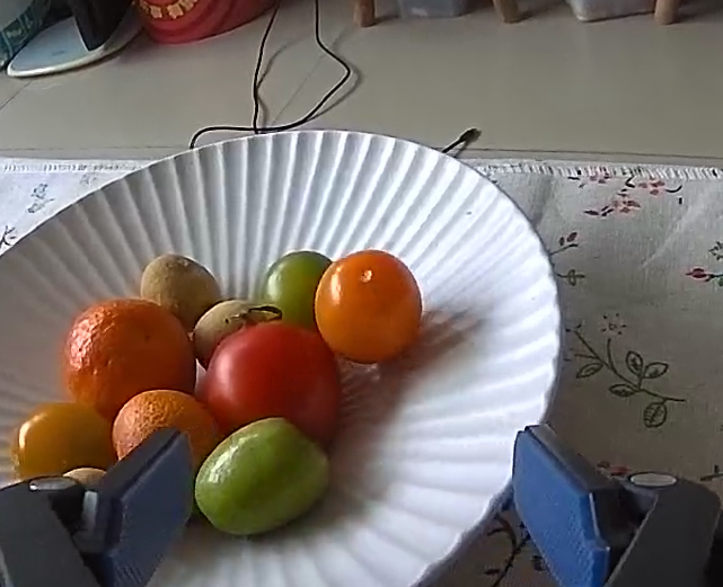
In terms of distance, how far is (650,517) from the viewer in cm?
8.6

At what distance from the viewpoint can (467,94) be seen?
1017 millimetres

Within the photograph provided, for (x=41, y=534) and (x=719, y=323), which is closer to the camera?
(x=41, y=534)

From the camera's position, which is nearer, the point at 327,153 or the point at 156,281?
the point at 156,281

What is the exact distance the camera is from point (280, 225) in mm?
291

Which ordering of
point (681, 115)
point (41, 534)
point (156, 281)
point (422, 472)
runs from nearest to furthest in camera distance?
1. point (41, 534)
2. point (422, 472)
3. point (156, 281)
4. point (681, 115)

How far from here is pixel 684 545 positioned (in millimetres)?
79

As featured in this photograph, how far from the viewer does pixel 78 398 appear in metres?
0.24

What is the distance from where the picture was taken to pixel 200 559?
206 mm

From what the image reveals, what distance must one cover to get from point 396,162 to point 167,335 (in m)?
0.10

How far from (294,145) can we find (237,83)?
919 millimetres

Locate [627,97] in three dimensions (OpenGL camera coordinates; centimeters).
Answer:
(31.6, 23.0, -94.3)

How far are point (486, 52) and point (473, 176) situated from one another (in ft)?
2.90

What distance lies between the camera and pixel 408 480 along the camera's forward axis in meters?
0.20

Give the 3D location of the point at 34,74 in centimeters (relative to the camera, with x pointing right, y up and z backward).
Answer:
(-58.4, 38.5, -138.3)

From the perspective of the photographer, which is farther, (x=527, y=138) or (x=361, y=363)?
(x=527, y=138)

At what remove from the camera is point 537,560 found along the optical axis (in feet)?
0.67

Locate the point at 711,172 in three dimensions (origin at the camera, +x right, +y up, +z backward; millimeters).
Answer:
(131, 44, -293)

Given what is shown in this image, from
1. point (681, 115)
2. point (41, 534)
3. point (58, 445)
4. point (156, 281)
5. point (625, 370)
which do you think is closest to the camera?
point (41, 534)

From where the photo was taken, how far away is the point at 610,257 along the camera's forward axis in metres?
0.28

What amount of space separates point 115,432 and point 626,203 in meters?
0.19

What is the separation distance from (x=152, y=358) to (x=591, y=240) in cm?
15.2

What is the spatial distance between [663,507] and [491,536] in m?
0.13
